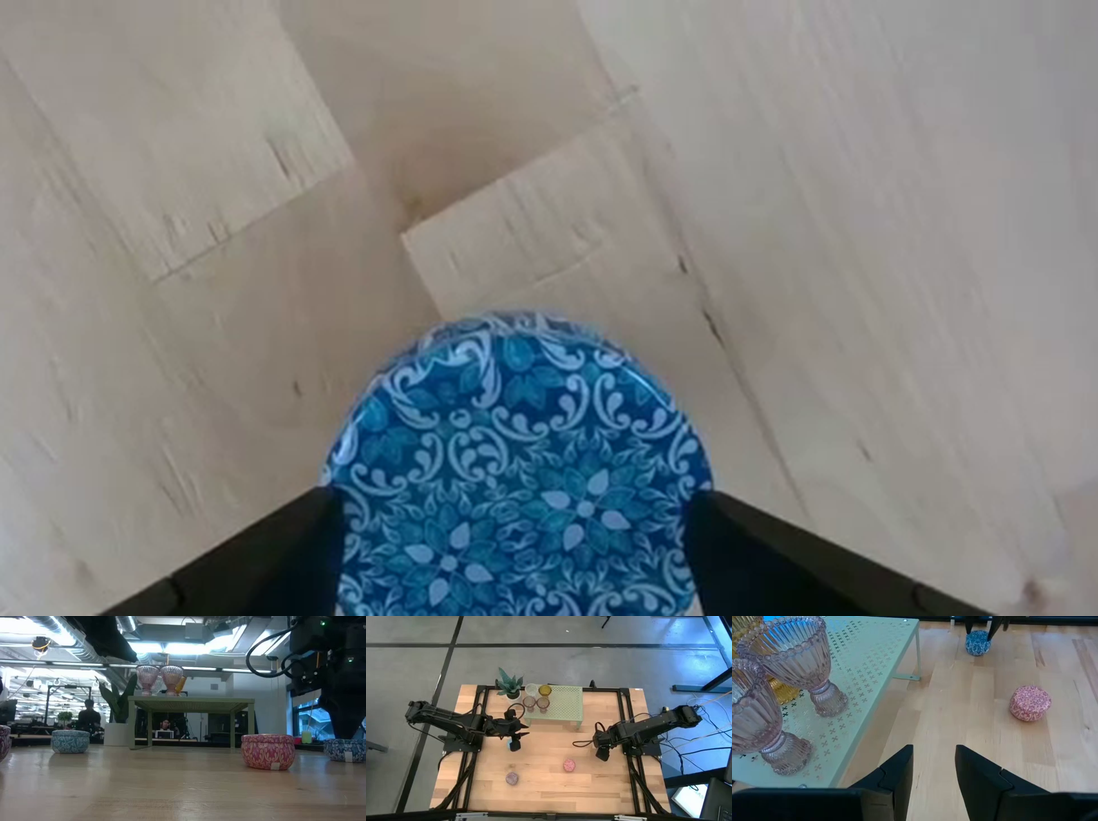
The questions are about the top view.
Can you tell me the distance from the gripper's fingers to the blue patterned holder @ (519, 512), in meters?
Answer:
0.003 meters
